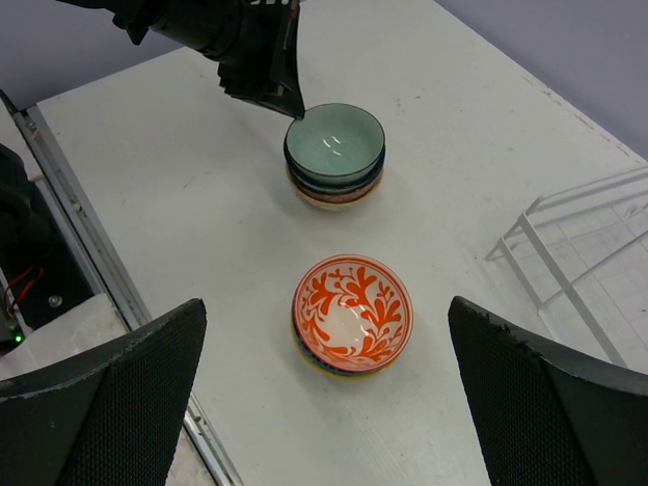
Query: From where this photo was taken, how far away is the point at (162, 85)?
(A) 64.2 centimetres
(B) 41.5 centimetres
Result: A
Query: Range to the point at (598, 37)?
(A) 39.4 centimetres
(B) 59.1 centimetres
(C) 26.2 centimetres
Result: B
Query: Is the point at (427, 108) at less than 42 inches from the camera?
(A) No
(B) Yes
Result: B
